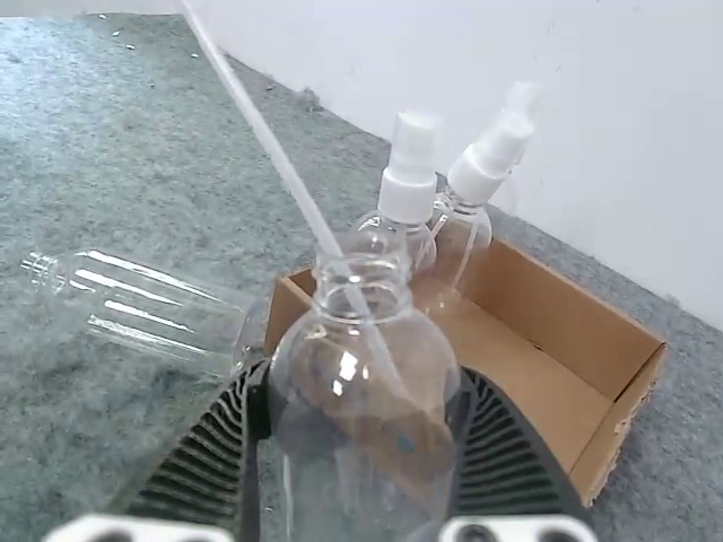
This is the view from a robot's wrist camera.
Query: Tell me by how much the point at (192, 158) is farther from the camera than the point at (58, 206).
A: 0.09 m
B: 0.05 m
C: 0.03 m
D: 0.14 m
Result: A: 0.09 m
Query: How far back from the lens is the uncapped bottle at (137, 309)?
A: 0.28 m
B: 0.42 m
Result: A: 0.28 m
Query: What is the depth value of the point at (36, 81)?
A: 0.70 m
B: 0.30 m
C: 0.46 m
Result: C: 0.46 m
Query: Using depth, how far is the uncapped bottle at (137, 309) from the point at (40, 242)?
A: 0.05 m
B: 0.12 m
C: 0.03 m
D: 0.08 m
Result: D: 0.08 m
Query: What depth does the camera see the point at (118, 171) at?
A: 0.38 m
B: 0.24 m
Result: A: 0.38 m
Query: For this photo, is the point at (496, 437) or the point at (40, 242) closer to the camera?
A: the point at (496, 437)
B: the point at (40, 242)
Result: A: the point at (496, 437)
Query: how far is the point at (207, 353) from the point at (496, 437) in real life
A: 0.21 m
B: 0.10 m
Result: A: 0.21 m
